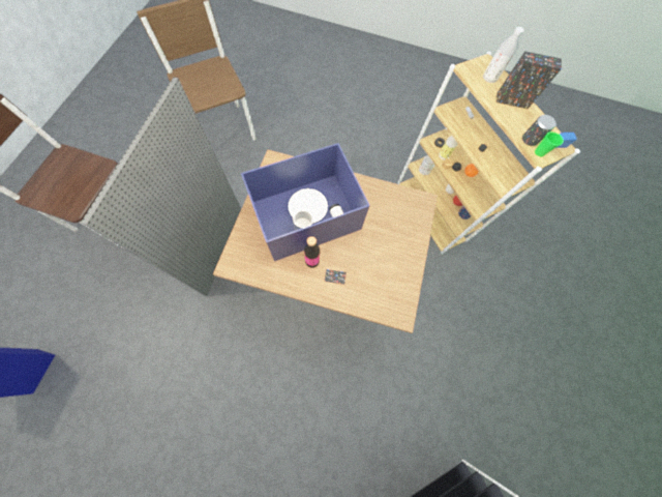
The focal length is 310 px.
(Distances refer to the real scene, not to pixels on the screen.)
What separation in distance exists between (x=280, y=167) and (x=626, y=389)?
8.428 feet

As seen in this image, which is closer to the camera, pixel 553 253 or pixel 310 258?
pixel 310 258

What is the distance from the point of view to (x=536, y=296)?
7.146 ft

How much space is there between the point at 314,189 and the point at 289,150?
1267mm

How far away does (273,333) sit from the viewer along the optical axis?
2007 millimetres

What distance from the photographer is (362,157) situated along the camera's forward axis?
8.264 feet

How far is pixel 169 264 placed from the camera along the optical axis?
1.512 meters

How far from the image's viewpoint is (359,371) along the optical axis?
6.407 feet

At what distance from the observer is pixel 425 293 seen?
7.049 ft

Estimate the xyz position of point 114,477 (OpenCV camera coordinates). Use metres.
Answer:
(-1.203, 1.272, 1.703)

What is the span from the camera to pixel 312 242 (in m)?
1.060

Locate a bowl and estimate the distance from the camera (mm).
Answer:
(309, 203), 1364 mm

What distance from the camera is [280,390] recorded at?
6.209ft

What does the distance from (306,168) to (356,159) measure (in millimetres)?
1321

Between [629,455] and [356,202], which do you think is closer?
[356,202]

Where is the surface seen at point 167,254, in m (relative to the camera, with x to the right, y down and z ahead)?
(-0.786, 0.027, 1.470)

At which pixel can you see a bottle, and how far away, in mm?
[311, 253], 1119 mm

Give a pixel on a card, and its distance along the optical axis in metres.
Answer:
(335, 276), 1.259 metres

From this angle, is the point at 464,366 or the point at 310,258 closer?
the point at 310,258

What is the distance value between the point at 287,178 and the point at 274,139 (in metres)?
1.416
